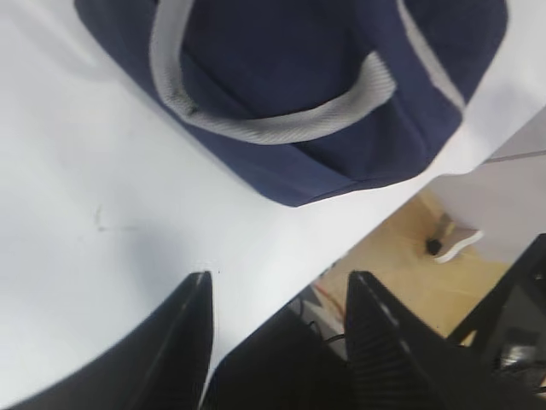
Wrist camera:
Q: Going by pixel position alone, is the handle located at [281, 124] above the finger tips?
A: yes
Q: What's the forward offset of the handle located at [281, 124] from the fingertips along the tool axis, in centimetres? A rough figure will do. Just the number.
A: 12
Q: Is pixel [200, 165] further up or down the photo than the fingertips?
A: up
